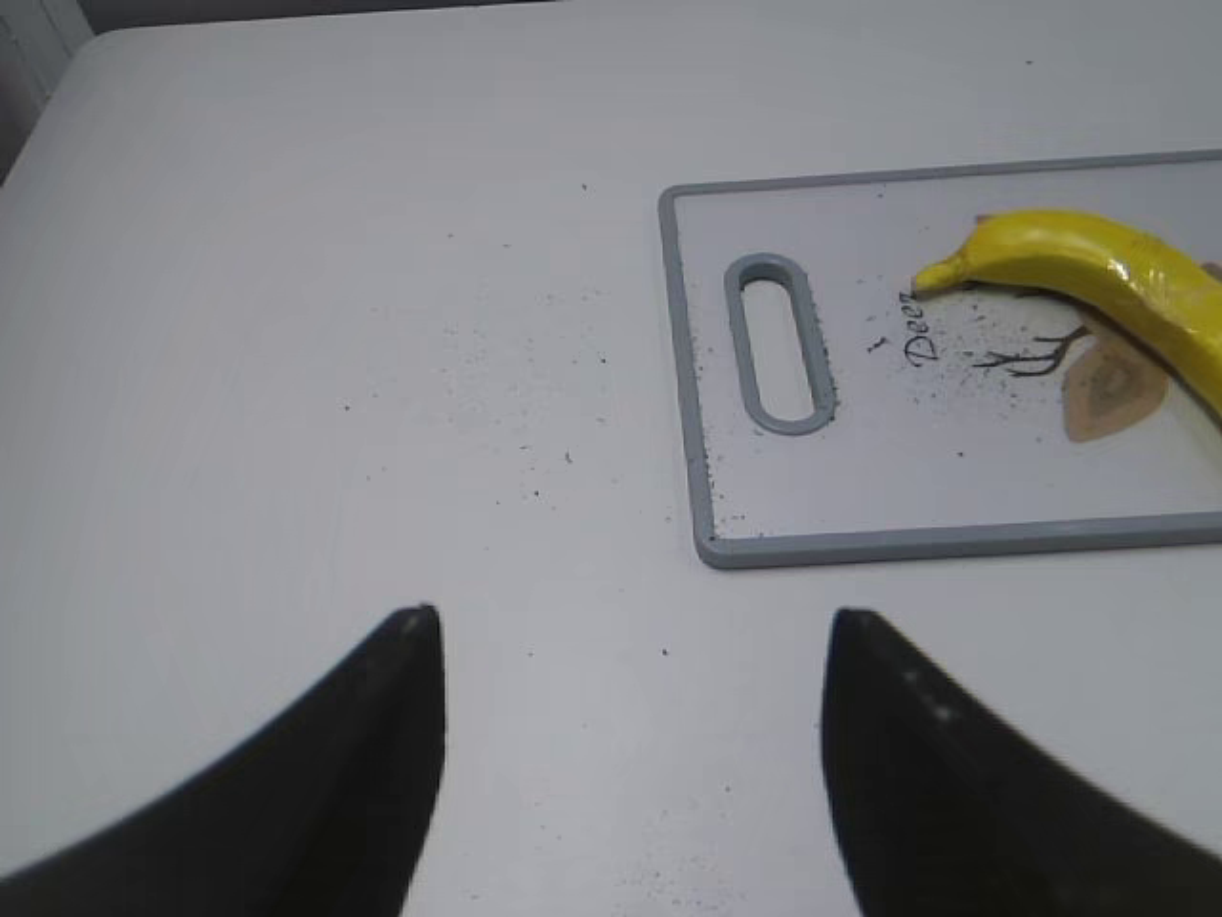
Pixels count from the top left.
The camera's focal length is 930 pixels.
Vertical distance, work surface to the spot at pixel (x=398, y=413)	0.0 cm
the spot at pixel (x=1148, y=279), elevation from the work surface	3.6 cm
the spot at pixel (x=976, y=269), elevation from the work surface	2.1 cm
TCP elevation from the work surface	21.7 cm
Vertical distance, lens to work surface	33.3 cm
